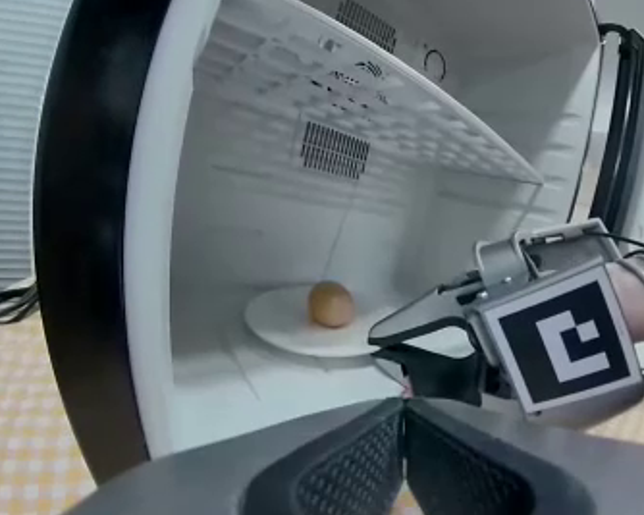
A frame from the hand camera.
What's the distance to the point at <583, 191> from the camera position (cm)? 24 cm.
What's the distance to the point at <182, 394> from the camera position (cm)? 17 cm.
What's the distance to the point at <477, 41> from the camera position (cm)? 30 cm.
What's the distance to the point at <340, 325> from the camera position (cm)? 27 cm.
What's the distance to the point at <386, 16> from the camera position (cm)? 29 cm.
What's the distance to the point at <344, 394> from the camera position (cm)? 20 cm.
